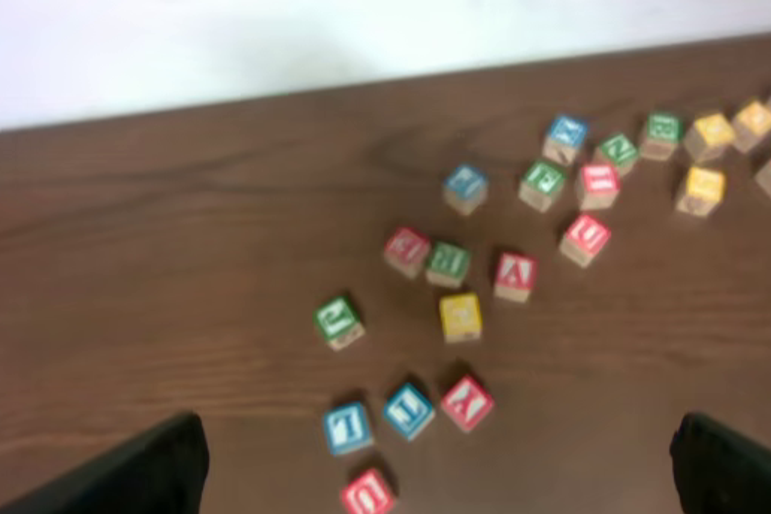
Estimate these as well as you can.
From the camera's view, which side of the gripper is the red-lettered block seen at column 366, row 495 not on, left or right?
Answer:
right
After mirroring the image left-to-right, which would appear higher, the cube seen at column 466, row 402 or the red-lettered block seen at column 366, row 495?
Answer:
the cube
